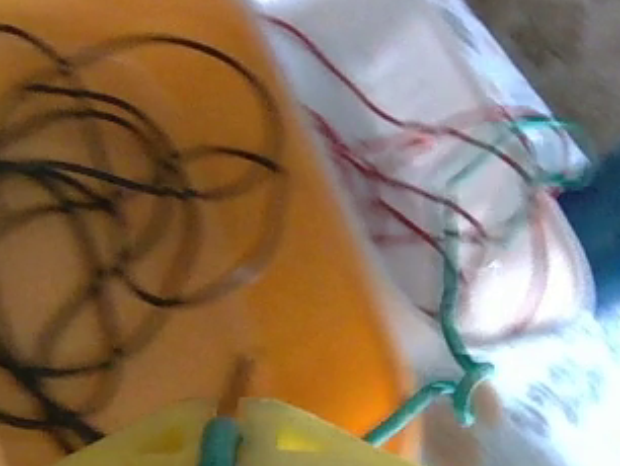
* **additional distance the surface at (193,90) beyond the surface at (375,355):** 0.054 m.
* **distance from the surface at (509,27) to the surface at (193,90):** 0.459 m.
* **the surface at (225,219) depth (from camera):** 0.350 m.
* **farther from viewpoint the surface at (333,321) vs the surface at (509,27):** The surface at (509,27).
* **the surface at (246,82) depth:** 0.338 m.
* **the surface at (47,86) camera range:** 0.330 m.
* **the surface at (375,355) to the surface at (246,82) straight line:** 0.127 m.
